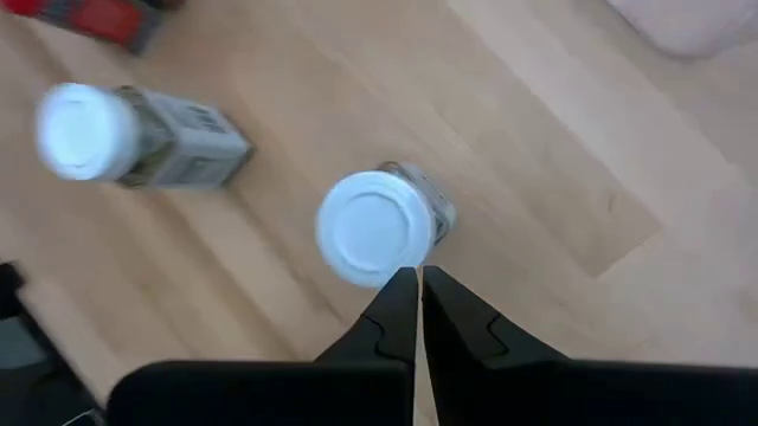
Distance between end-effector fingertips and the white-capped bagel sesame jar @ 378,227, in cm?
about 4.3 cm
